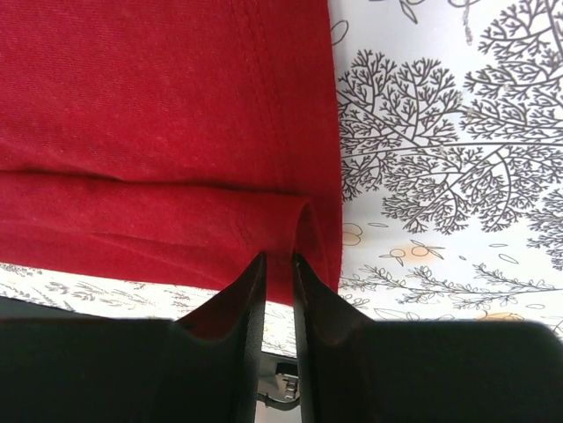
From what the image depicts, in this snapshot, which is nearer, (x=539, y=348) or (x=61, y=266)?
(x=539, y=348)

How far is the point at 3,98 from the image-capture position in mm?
124

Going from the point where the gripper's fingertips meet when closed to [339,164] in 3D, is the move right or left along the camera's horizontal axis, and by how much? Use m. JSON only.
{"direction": "right", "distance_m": 0.021}

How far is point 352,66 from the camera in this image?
9.4 centimetres

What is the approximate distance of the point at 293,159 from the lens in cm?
11.8

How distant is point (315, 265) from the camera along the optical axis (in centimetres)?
15.0

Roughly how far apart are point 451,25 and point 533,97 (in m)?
0.030

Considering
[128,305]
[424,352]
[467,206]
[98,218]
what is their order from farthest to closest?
[128,305], [98,218], [467,206], [424,352]

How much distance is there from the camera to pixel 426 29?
83 mm

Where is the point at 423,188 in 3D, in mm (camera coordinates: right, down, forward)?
(49, -9, 119)

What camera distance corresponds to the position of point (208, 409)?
5.3 centimetres

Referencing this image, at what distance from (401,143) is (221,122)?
58 millimetres

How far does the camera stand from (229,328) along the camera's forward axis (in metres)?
0.072

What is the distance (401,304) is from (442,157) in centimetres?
9.5

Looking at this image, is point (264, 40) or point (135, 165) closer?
point (264, 40)

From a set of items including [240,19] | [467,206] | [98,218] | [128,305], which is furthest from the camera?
[128,305]

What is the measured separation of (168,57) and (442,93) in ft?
0.258

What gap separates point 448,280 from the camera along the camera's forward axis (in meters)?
0.154

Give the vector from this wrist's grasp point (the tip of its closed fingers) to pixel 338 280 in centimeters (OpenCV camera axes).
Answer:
(2.8, 1.2, 1.5)

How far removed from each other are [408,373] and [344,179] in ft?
0.322

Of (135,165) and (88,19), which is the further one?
(135,165)

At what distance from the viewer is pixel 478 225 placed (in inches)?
4.95

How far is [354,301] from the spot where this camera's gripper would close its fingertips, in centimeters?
6.1

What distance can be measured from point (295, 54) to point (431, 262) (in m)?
0.104

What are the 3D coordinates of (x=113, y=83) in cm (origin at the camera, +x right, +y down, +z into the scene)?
(-5.5, -4.3, 11.1)

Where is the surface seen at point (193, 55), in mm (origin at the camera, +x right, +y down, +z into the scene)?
(-25, -46, 98)

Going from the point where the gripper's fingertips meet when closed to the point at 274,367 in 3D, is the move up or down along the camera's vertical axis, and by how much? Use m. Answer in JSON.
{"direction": "down", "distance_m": 0.114}
